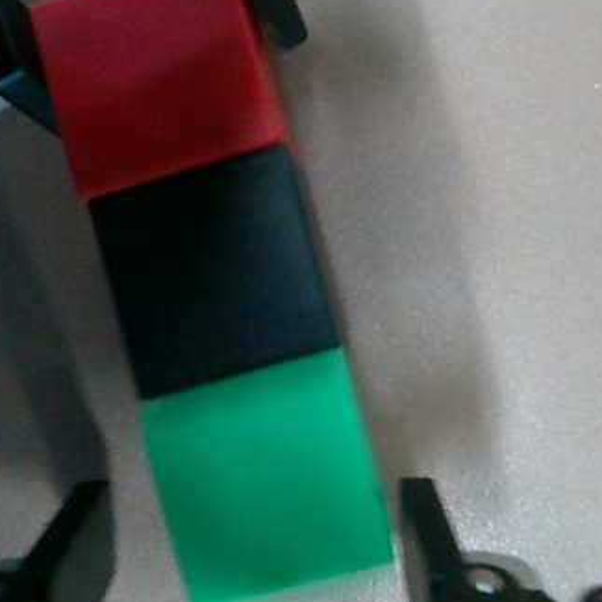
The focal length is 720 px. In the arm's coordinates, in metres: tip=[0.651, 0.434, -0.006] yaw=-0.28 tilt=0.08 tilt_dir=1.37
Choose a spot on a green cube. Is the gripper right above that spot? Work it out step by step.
Green cube: pixel (271, 495)
Where the gripper would land: (255, 508)
Offset right in the picture ≈ 0.005 m
Offset up in the picture ≈ 0.019 m
Picture right, in the arm's axes = (cos(yaw), sin(yaw)) = (cos(-0.28), sin(-0.28)) = (0.961, -0.276)
Picture up, in the arm's axes = (-sin(yaw), cos(yaw)) = (0.276, 0.961)
Move = offset right × picture right + offset up × picture up = 0.005 × (0.961, -0.276) + 0.019 × (0.276, 0.961) = (0.010, 0.017) m
Goal = tip + move = (0.651, 0.434) + (0.010, 0.017) = (0.661, 0.451) m
Length of the move = √(0.010² + 0.017²) = 0.01972 m
Lined up (within 0.02 m)? 0.01972 < 0.02, so yes
